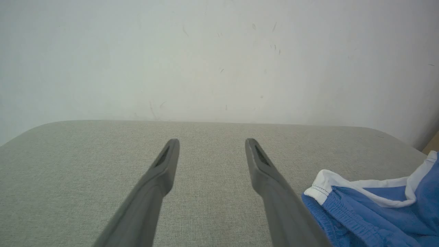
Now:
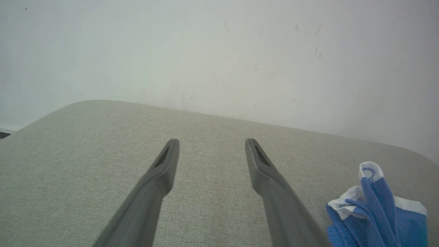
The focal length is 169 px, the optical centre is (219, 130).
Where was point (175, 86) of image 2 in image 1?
[142, 97]
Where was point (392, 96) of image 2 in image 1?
[351, 81]
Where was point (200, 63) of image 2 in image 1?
[164, 71]
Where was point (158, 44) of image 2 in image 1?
[116, 55]
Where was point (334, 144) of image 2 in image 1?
[302, 134]
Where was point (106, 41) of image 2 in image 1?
[58, 58]
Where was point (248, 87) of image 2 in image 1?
[216, 89]
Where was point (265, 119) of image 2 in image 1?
[237, 118]
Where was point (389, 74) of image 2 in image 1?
[344, 61]
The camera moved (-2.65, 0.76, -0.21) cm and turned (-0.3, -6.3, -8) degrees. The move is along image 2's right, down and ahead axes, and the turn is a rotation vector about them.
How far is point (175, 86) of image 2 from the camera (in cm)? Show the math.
Match in image 1: (142, 97)
Lens distortion: small
With the camera's turn undone = (142, 97) rotated by (0.3, 6.3, 8) degrees = (168, 89)
Shift in x = 168 - 175 = -7 px, too small to triangulate
Depth by eye ≈ 60.5 cm
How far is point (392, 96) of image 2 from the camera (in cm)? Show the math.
Match in image 1: (351, 81)
Lens distortion: too large to triangulate
Depth by eye ≈ 55.3 cm
